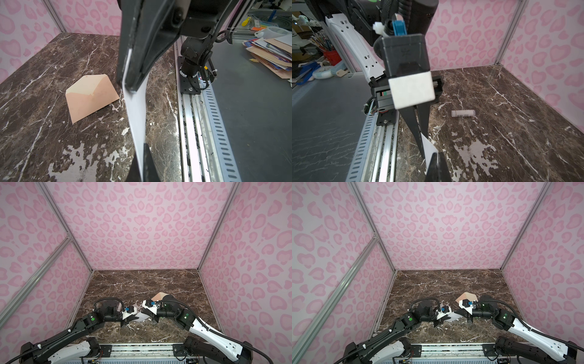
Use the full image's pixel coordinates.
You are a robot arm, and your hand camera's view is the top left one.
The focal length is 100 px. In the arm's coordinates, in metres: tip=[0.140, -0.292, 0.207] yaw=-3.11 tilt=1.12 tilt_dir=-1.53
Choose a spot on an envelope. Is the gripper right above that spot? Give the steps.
Envelope: pixel (91, 97)
Where the gripper would land: (141, 149)
Offset right in the image: about -0.172 m
Offset up in the image: about 0.182 m
Image right, in the arm's axes = (cos(yaw), sin(yaw)) = (cos(-3.11), sin(-3.11)) = (-1.000, -0.032)
Image up, in the arm's axes = (-sin(yaw), cos(yaw)) = (0.032, -1.000)
Move = offset right * image right + offset up * image up = -0.172 * (-1.000, -0.032) + 0.182 * (0.032, -1.000) = (0.178, -0.176) m
Target = tip + move = (0.140, -0.292) + (0.178, -0.176) = (0.318, -0.468) m
Distance to move = sqrt(0.178^2 + (-0.176)^2) = 0.250 m
Lined up (within 0.02 m)? 0.250 >= 0.02, so no
